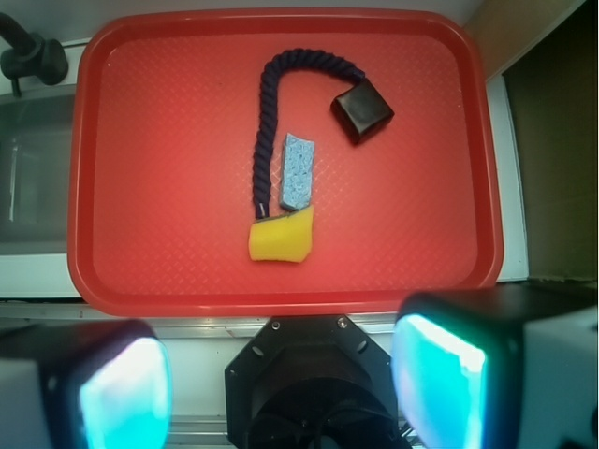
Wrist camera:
Query: what is distance of the yellow sponge near (281, 235) to the camera
Answer in a sentence.
Result: The camera is separated from the yellow sponge near (281, 235) by 0.288 m.
Query: The grey faucet near (27, 52) — depth? Answer in a sentence.
Result: The depth at the grey faucet near (27, 52) is 0.276 m.
Query: Tell me the distance between the camera and the black box near (360, 109). Answer in a sentence.
Result: The black box near (360, 109) has a depth from the camera of 0.293 m.
Query: Does the red tray near (168, 167) fall at a range of less than 0.2 m from the camera? True or false?
Result: false
Query: Given 0.1 m, is the surface at (288, 312) nearer the camera than that? True or false?
Result: false
Query: Give me the depth of the surface at (360, 224). Answer in a sentence.
Result: The surface at (360, 224) lies at roughly 0.302 m from the camera.
Query: The surface at (378, 83) — depth? Answer in a sentence.
Result: The surface at (378, 83) appears at a camera distance of 0.316 m.
Query: What distance is the surface at (92, 147) from the camera at? Answer in a sentence.
Result: From the lens, the surface at (92, 147) is about 0.299 m away.
